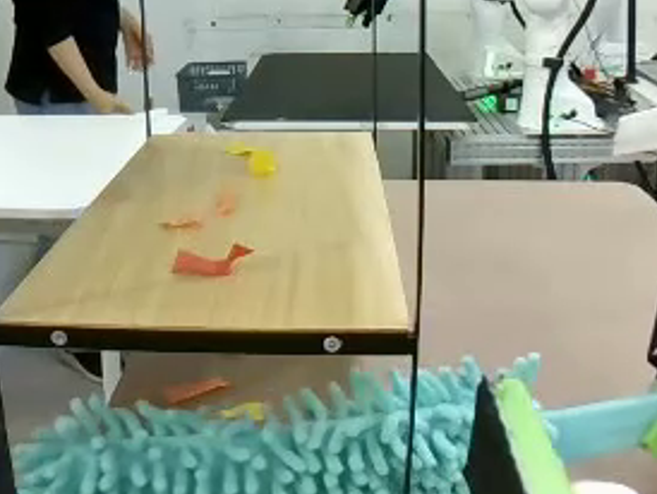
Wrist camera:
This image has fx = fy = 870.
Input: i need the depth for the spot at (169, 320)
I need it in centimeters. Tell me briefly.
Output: The camera sees the spot at (169, 320) at a depth of 39.4 cm.
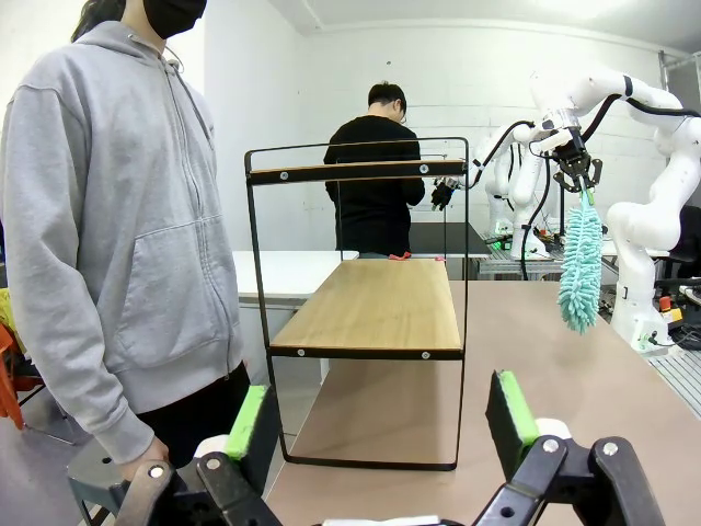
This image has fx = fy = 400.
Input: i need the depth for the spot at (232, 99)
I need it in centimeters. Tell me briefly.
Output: The camera sees the spot at (232, 99) at a depth of 217.9 cm.
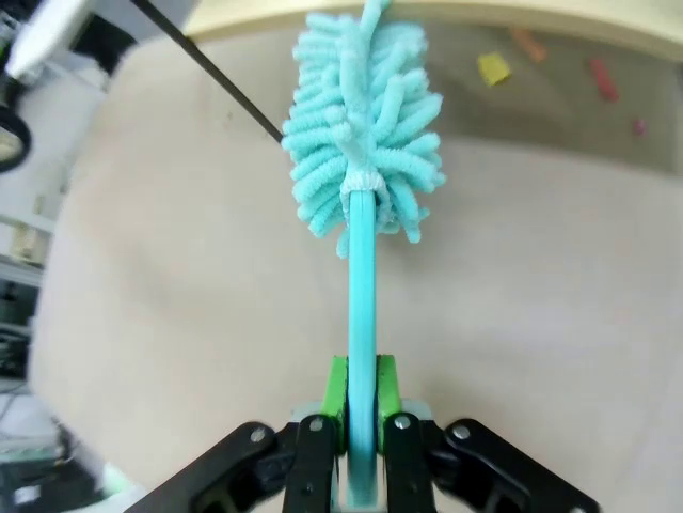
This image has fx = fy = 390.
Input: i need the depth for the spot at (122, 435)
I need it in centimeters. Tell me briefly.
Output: The camera sees the spot at (122, 435) at a depth of 36.1 cm.
